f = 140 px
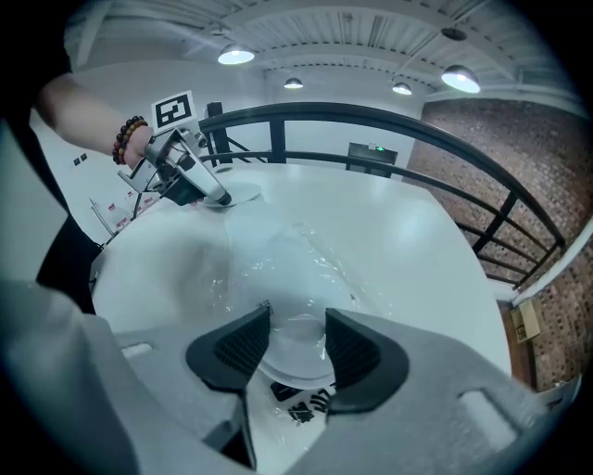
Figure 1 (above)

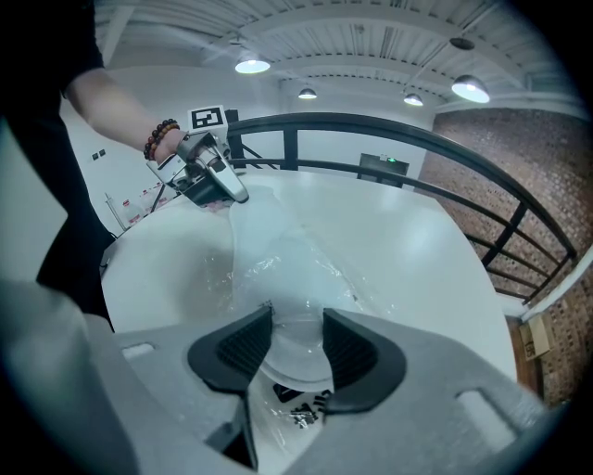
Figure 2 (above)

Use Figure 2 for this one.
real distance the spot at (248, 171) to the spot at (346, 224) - 43.1 cm.
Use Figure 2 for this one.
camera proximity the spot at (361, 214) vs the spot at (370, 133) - The spot at (361, 214).
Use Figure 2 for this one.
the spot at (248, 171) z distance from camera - 48.7 cm.
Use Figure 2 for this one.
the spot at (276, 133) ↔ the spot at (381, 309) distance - 569.9 cm.
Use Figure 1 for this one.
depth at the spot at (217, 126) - 56.1 cm.
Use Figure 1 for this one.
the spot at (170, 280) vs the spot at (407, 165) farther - The spot at (407, 165).
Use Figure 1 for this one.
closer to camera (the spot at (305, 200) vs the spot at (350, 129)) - The spot at (305, 200).
